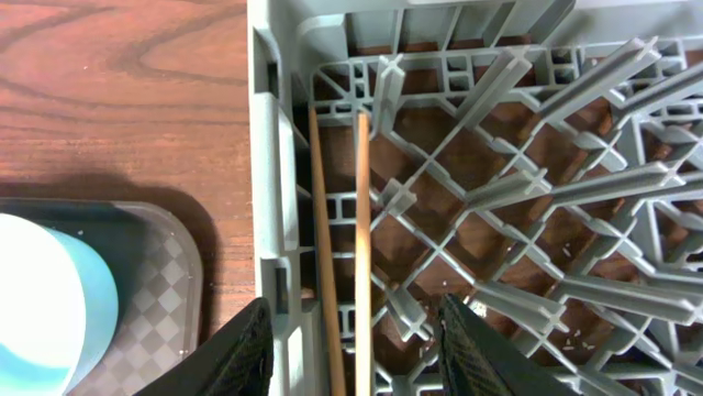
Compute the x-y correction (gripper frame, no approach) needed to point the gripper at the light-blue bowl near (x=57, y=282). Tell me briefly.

The gripper should go 18.8 centimetres left and 7.3 centimetres down.

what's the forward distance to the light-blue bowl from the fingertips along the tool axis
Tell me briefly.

11.1 centimetres forward.

